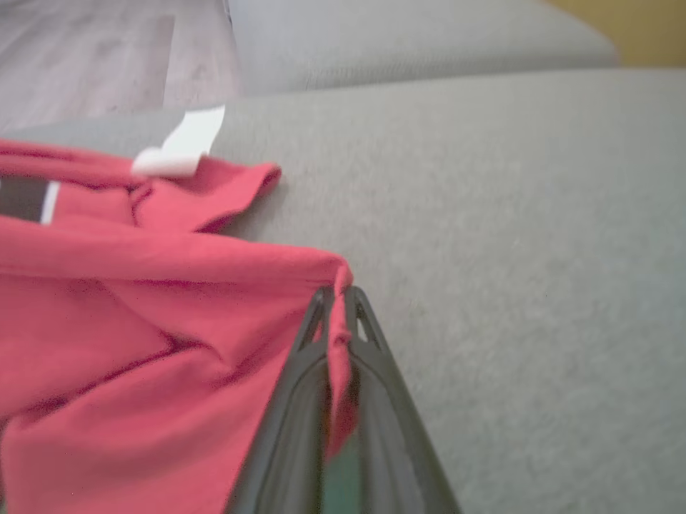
[request] Give me the range from the camera to the point at (128,363). Reply in plain English.
[reply] About 4.3 inches.
[request] Give me the range from the camera to the point at (581,148). Reply in plain English.
[reply] About 8.8 inches.
[request] Give me the range from the camera to the point at (235,169). Reply in plain English.
[reply] About 7.1 inches.
[request] Give me the range from the camera to the point at (190,75). Reply in plain English.
[reply] About 49.7 inches.
